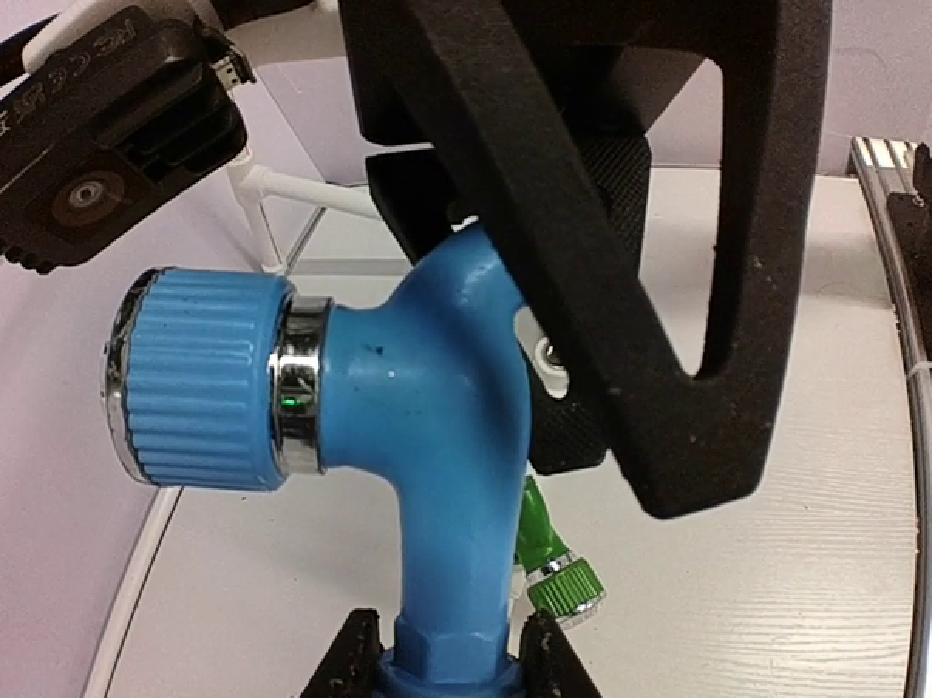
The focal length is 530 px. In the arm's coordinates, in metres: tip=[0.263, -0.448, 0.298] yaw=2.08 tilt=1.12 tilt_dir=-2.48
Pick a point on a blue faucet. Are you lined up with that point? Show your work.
Blue faucet: pixel (244, 385)
Going straight down, the gripper lands at: (458, 627)
Offset right in the picture ≈ -0.010 m
Offset up in the picture ≈ 0.021 m
Picture right, in the arm's axes = (cos(yaw), sin(yaw)) = (cos(2.08), sin(2.08)) = (-0.487, 0.873)
Picture up, in the arm's axes = (-sin(yaw), cos(yaw)) = (-0.873, -0.487)
Move = offset right · picture right + offset up · picture up = -0.010 · (-0.487, 0.873) + 0.021 · (-0.873, -0.487) = (-0.013, -0.019) m
Goal = tip + move = (0.263, -0.448) + (-0.013, -0.019) = (0.250, -0.467) m
Distance to move = √((-0.013)² + (-0.019)²) = 0.023 m
Lined up (within 0.02 m)? 0.023 ≥ 0.02, so no
